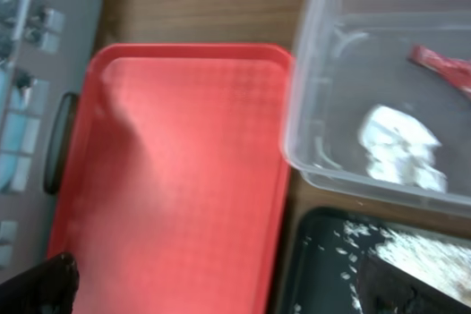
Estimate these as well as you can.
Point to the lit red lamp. not found
